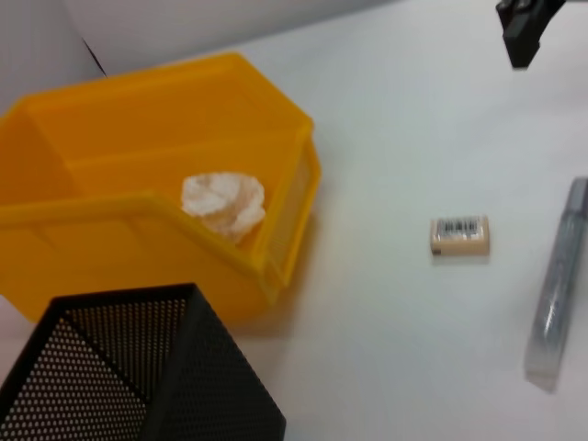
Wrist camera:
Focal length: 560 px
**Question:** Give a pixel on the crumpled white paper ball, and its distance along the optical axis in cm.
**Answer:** (222, 205), 36.9 centimeters

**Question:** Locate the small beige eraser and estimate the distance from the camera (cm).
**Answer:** (459, 235), 32.5 centimeters

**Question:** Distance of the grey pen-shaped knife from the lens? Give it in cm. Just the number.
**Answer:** 28.0

